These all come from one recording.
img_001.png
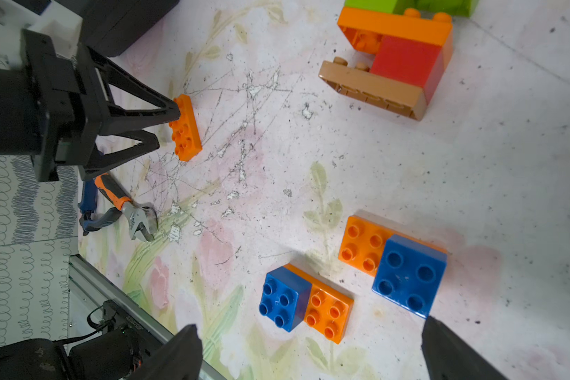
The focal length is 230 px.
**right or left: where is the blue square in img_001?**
right

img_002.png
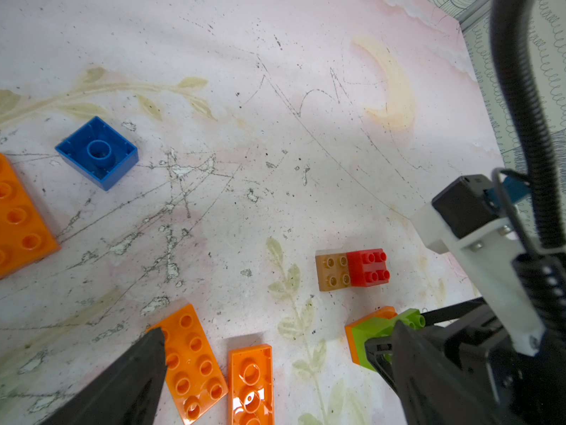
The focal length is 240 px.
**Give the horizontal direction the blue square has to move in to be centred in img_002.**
right

